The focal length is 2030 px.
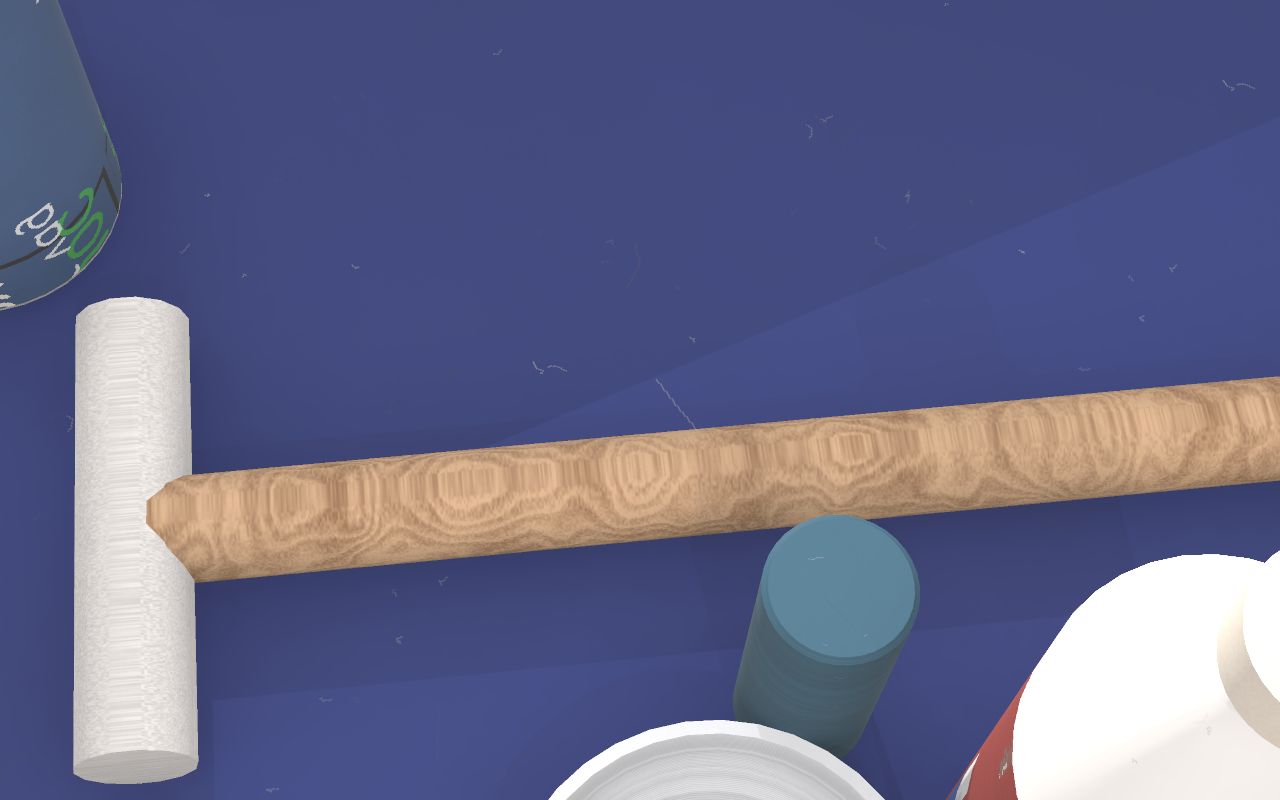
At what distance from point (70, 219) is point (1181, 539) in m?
0.279

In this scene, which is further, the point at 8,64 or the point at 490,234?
the point at 490,234

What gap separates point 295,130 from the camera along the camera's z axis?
532 mm

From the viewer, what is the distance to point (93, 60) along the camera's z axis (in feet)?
1.768

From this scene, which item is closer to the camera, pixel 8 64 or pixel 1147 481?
pixel 8 64

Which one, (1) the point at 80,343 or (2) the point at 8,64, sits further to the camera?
(1) the point at 80,343

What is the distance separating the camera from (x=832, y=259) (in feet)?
1.706

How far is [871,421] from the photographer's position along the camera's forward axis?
0.475m

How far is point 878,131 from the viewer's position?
53.7 centimetres

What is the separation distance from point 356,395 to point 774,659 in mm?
144

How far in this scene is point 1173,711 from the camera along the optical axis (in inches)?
12.24

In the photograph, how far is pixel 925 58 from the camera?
1.795ft

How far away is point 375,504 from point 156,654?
5.8 centimetres

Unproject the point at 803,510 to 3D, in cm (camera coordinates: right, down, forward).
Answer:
(3.8, 2.6, 47.1)

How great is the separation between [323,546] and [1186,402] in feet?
0.669

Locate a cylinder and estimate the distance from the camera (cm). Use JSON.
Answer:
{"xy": [826, 630], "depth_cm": 39.3}

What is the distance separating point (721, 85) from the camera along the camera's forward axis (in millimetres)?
541

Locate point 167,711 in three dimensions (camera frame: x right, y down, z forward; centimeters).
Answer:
(-10.2, 6.8, 44.1)
